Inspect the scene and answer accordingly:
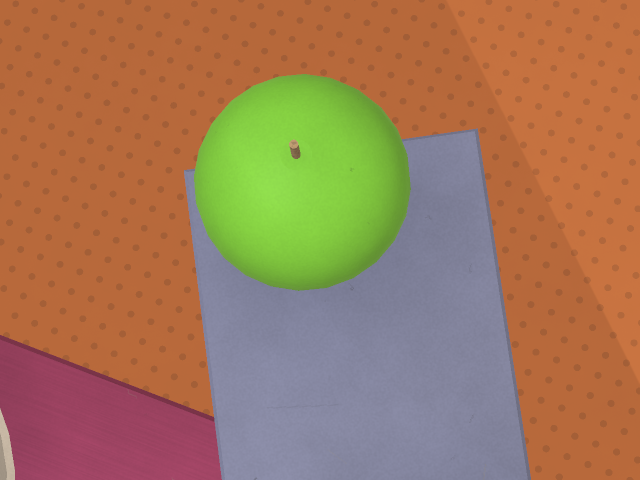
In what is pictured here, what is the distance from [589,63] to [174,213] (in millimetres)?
320

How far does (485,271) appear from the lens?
0.801 meters

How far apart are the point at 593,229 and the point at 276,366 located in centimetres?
119.5

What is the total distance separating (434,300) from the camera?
0.799 meters

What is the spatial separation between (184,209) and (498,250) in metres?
0.228

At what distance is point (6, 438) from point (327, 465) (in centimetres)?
24.7

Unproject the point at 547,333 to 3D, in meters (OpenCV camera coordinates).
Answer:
(0.161, 0.066, 1.956)

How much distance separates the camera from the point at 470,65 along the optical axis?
2009 mm

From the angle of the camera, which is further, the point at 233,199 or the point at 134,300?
the point at 134,300

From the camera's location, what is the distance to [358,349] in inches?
31.38

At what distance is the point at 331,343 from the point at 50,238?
1.213 m

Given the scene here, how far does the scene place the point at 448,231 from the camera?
0.804 m

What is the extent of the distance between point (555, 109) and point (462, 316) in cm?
121.2

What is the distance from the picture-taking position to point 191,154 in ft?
6.575

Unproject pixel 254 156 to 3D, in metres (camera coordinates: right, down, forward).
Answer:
(-0.018, -0.023, 0.756)

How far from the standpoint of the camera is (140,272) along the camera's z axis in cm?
198.4

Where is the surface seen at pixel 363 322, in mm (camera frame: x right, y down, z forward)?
(13, 24, 799)

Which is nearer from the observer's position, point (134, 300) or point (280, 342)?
point (280, 342)

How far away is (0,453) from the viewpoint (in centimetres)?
100.9

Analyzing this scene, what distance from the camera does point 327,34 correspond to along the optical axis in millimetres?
2021
